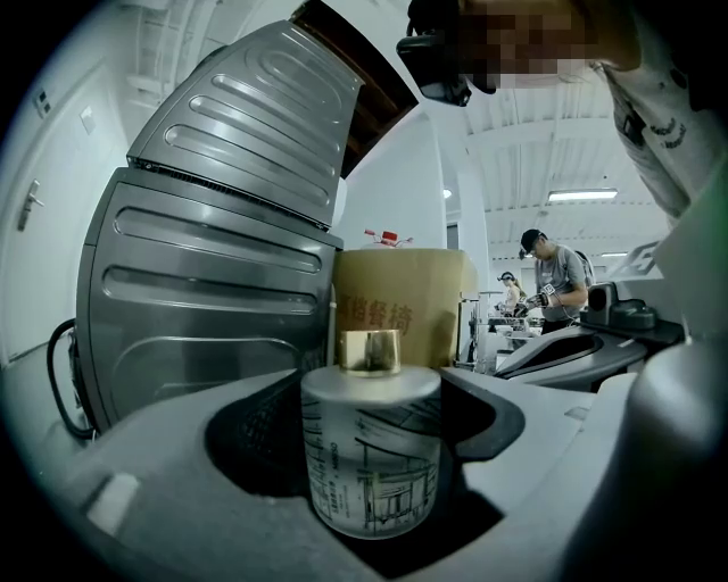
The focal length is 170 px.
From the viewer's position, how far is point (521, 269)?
15.263 ft

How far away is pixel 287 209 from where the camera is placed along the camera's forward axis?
0.324 m

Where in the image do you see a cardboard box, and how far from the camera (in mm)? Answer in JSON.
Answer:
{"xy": [398, 297], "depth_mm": 526}

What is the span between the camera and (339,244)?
438mm

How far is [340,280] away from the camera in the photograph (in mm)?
704

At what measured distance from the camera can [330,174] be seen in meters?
0.402

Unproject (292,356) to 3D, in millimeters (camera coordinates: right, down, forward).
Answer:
(-162, 149, 339)

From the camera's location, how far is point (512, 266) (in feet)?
15.762

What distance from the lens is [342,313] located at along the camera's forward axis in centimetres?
67.0

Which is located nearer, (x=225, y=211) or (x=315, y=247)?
(x=225, y=211)

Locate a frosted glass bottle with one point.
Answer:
(372, 455)

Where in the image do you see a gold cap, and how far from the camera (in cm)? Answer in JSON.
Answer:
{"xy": [370, 350], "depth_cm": 7.7}

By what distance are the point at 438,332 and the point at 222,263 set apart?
0.516 meters

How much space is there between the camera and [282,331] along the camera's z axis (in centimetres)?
32.3

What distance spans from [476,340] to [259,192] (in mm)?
561

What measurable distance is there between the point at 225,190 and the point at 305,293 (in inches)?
10.17

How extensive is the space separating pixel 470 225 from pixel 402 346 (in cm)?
171.3

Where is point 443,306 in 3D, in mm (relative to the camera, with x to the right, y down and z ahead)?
(208, 52, 451)

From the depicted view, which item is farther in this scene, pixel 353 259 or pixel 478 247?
pixel 478 247

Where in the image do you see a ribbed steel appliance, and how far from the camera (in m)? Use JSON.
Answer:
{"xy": [216, 263], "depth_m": 0.227}
